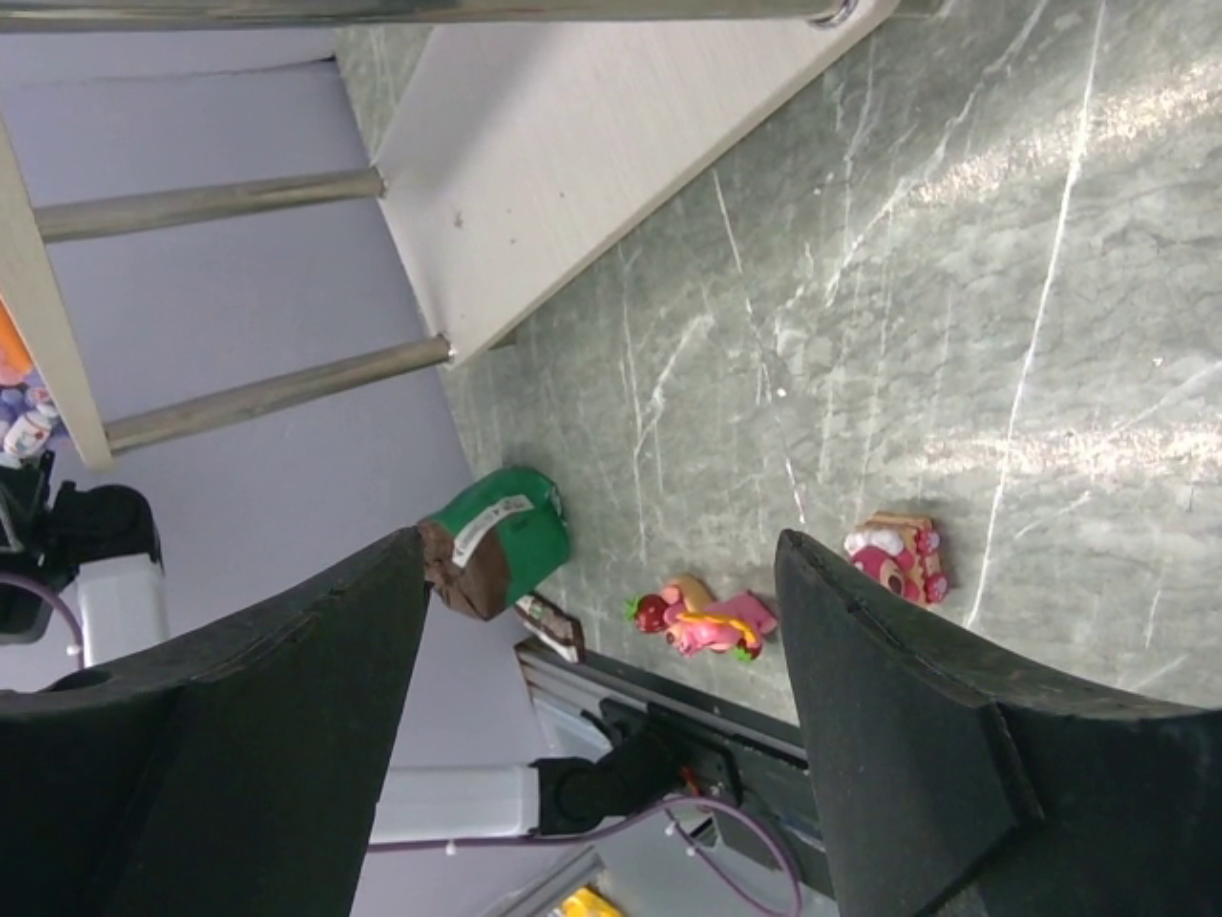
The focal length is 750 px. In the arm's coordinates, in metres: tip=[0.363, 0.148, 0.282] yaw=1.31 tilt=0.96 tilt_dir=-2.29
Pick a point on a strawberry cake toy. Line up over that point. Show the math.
Strawberry cake toy: pixel (892, 545)
Where the gripper would land: (1156, 297)
Offset right in the image ≈ -0.071 m
Offset up in the image ≈ -0.145 m
Image right, in the arm's axes = (cos(yaw), sin(yaw)) = (cos(1.31), sin(1.31)) = (0.258, 0.966)
Image up, in the arm's axes = (-sin(yaw), cos(yaw)) = (-0.966, 0.258)
Move = offset right × image right + offset up × image up = -0.071 × (0.258, 0.966) + (-0.145) × (-0.966, 0.258) = (0.122, -0.106) m
Target = tip + move = (0.363, 0.148) + (0.122, -0.106) = (0.485, 0.042) m
Distance to move = √(0.122² + (-0.106)²) = 0.162 m
Lined up before moving (within 0.02 m)? 0.162 ≥ 0.02, so no
